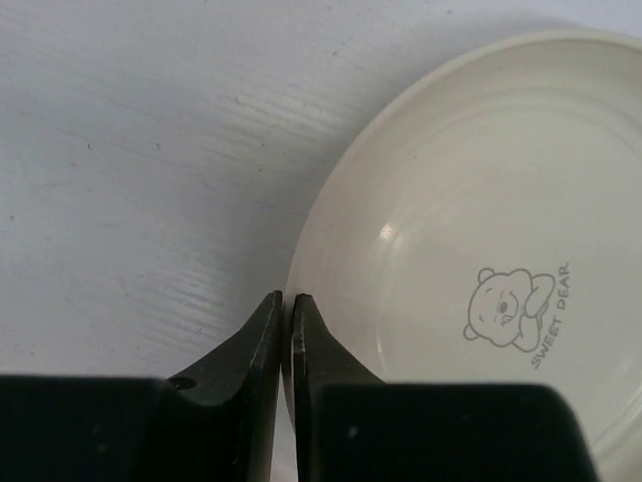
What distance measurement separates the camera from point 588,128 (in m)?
0.168

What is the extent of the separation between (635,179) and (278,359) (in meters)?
0.163

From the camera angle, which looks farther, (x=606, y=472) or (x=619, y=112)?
(x=606, y=472)

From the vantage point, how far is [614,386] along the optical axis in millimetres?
189

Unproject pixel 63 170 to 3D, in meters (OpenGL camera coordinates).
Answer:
(-0.096, 0.026, -0.159)

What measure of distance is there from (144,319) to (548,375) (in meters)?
0.170

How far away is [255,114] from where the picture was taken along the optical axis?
164 mm

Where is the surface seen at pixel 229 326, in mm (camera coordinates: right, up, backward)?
(-37, -35, -176)

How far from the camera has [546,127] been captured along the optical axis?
16.6 centimetres

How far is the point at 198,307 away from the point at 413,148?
103 millimetres

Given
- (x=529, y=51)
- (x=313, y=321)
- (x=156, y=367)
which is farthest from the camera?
(x=156, y=367)

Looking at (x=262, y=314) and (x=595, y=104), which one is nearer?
(x=262, y=314)

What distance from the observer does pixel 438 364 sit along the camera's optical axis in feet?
0.584

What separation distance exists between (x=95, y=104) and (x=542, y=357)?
0.666 ft

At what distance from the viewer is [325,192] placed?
0.163 meters

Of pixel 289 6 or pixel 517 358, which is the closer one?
pixel 289 6

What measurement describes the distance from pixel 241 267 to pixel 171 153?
0.051m

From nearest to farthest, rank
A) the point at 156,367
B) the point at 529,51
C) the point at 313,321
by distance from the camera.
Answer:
the point at 313,321, the point at 529,51, the point at 156,367

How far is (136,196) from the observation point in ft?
0.538

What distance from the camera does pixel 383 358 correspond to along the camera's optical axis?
6.84 inches

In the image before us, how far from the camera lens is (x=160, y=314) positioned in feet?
0.565

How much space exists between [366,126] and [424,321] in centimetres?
7.9

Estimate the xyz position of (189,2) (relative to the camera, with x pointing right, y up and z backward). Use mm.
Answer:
(-47, 85, -156)
